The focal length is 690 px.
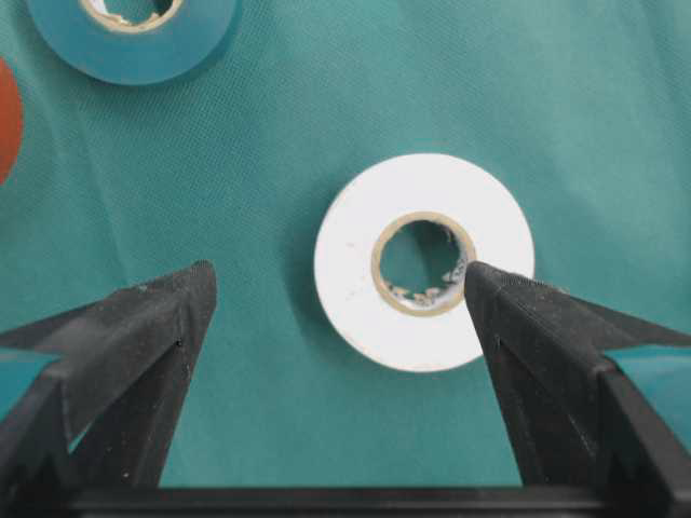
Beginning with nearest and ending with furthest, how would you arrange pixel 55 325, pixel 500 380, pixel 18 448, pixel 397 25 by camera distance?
pixel 18 448 → pixel 55 325 → pixel 500 380 → pixel 397 25

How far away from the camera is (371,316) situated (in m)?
0.24

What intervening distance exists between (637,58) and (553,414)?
17.7 centimetres

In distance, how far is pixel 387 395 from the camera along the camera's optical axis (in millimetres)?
265

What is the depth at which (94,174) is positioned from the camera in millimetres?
254

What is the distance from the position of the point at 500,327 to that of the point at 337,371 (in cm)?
13.0

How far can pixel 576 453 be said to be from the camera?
127mm

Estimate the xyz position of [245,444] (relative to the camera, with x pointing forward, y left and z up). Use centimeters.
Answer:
(26.6, 3.5, -7.4)

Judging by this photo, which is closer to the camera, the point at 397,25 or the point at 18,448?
the point at 18,448

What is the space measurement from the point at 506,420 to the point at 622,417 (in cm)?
5.0

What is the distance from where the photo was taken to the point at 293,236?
0.26 metres

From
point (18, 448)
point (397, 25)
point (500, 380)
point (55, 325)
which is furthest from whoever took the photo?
point (397, 25)

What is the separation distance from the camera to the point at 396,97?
25.4 centimetres

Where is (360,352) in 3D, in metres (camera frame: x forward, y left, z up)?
(0.263, -0.009, -0.038)

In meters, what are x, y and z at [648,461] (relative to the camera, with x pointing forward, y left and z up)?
(0.088, -0.040, -0.027)

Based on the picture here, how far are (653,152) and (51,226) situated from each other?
0.23m

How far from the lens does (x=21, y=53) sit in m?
0.25

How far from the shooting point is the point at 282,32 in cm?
25.1

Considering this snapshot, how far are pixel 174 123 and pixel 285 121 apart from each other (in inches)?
1.61

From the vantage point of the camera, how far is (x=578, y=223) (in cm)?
26.0

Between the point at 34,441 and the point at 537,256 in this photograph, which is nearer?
the point at 34,441

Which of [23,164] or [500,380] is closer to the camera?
[500,380]

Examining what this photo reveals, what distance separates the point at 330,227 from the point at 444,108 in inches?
2.46
